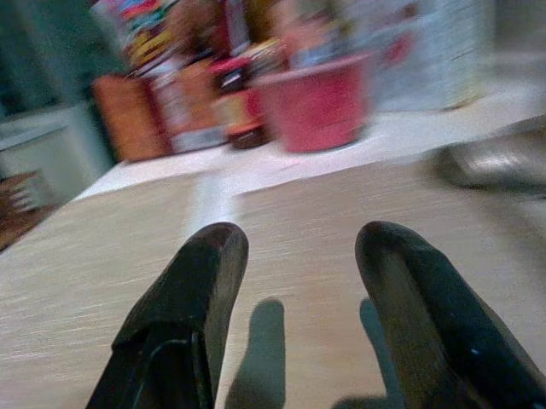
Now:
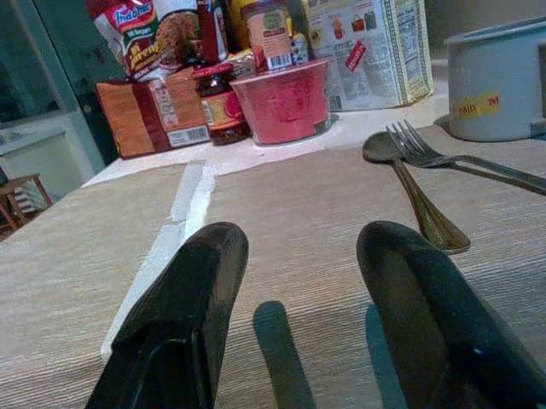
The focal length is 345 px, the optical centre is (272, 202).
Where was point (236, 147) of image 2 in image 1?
[258, 154]
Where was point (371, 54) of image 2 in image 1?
[421, 46]
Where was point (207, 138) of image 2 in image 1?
[224, 141]
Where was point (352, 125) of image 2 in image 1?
[397, 130]
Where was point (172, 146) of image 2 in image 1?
[185, 149]
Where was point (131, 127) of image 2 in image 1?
[138, 126]
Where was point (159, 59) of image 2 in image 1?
[168, 50]
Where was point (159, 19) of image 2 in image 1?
[168, 4]
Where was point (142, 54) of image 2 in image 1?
[148, 45]
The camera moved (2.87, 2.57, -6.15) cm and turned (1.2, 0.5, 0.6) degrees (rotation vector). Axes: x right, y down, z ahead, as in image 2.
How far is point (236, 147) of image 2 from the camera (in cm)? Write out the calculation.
Match in image 1: (258, 154)
Lens distortion: small
Corrected for the turn = (258, 154) rotated by (-1.2, -0.5, -0.6) degrees = (255, 161)
Shift in x = 255 - 236 = 19 px
Pixels from centre = 255 - 272 = -17 px
Depth = (focal length × move right - pixels from centre × move ahead) / shift = (345 × 2.87 - (-17) × (-6.15)) / 19 = (990.15 - 104.55) / 19 = 885.6 / 19 = 46.6 cm
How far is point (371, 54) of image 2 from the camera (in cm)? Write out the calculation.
Match in image 1: (421, 46)
Lens distortion: small
Corrected for the turn = (421, 46) rotated by (-1.2, -0.5, -0.6) degrees = (415, 54)
Shift in x = 415 - 371 = 44 px
Pixels from centre = 415 - 272 = 143 px
Depth = (focal length × move right - pixels from centre × move ahead) / shift = (345 × 2.87 - 143 × (-6.15)) / 44 = (990.15 - (-879.45)) / 44 = 1869.6 / 44 = 42.5 cm
